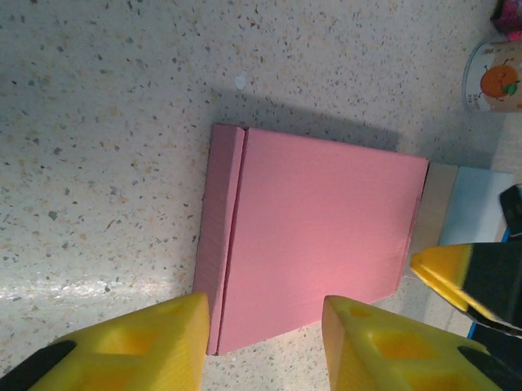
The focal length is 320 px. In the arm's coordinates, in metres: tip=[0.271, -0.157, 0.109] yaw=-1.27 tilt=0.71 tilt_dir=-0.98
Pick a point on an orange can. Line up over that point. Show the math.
Orange can: pixel (492, 83)
Spot straight below the gripper: (147, 219)
Gap right in the image ≈ 0.351 m
Gap up in the image ≈ 0.079 m
Image right, in the arm's axes = (cos(yaw), sin(yaw)) = (cos(-1.27), sin(-1.27)) = (0.296, -0.955)
Image up, in the arm's axes = (-sin(yaw), cos(yaw)) = (0.955, 0.296)
Move = gap right * image right + gap up * image up = 0.351 * (0.296, -0.955) + 0.079 * (0.955, 0.296) = (0.179, -0.312) m
Goal = tip + move = (0.271, -0.157) + (0.179, -0.312) = (0.450, -0.469) m
Distance to move = sqrt(0.179^2 + (-0.312)^2) = 0.360 m
Lined up before moving (within 0.02 m)? 0.360 >= 0.02, so no
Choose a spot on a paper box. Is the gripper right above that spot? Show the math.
Paper box: pixel (307, 219)
Spot straight below the gripper: (147, 219)
Gap right in the image ≈ 0.087 m
Gap up in the image ≈ -0.010 m
Image right, in the arm's axes = (cos(yaw), sin(yaw)) = (cos(-1.27), sin(-1.27)) = (0.296, -0.955)
Image up, in the arm's axes = (-sin(yaw), cos(yaw)) = (0.955, 0.296)
Move = gap right * image right + gap up * image up = 0.087 * (0.296, -0.955) + (-0.010) * (0.955, 0.296) = (0.016, -0.086) m
Goal = tip + move = (0.271, -0.157) + (0.016, -0.086) = (0.287, -0.243) m
Distance to move = sqrt(0.016^2 + (-0.086)^2) = 0.087 m
Lined up (within 0.02 m)? 0.087 >= 0.02, so no
